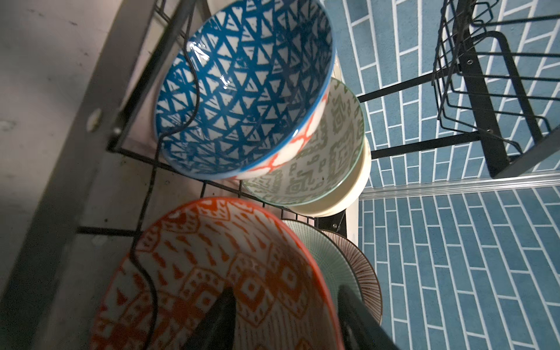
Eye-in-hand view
> Fingertips to the pale green ribbed bowl at (327, 257): how far, in centimeters? Tell me briefly.
I'd put it at 6.3 cm.
> To center the blue-triangle bowl at (242, 91) on the gripper's axis, what sideways and vertical motion is required, in centimeters? Tell me briefly.
Shift it 3.1 cm to the left and 7.8 cm up.
> Sideways distance, fingertips to the cream bowl at (351, 193), in centimeters? Tell me briefly.
6.4 cm to the right to line up with the cream bowl at (351, 193).
> Alignment to the grey-green patterned bowl at (330, 145), two components please: lateral and vertical. Give it in centimeters. Tell me briefly.
Go 4.7 cm to the right and 3.1 cm up.
> Sideways move to line up with the brown-striped bowl at (368, 272), please. Give it in centimeters. Tell me briefly.
8.0 cm to the right, more or less.
> How far from the camera would you say the blue-triangle bowl at (242, 91) is, in centimeters? Tell me briefly.
Looks like 15.5 cm.
